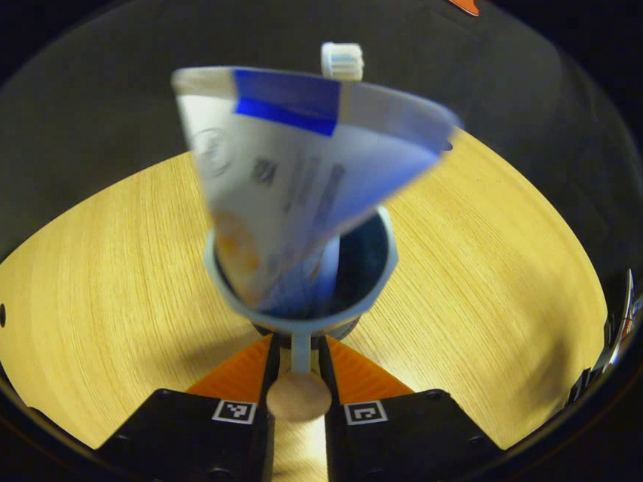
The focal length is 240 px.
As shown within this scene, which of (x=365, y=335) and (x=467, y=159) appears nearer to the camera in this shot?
(x=365, y=335)

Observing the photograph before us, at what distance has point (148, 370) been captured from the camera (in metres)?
0.178

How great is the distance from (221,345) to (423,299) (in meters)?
0.239

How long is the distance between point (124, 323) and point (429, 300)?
1.269 ft

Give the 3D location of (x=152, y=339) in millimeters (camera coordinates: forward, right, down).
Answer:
(202, -193, 132)

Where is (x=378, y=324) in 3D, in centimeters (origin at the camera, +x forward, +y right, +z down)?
(24.3, 6.5, 10.4)

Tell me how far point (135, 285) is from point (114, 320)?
66mm

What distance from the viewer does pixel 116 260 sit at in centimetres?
23.3

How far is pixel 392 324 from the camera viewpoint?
9.60 inches

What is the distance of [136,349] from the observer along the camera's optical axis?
0.189 meters

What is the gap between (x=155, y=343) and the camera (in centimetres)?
20.0

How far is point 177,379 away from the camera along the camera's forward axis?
0.588 feet

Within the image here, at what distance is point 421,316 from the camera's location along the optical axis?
0.825ft

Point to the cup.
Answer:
[301,280]

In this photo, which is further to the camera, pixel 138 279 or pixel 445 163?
pixel 445 163

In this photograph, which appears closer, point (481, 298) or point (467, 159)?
point (481, 298)

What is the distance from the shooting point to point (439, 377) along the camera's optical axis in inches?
8.18

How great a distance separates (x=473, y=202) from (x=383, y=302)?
0.955 ft
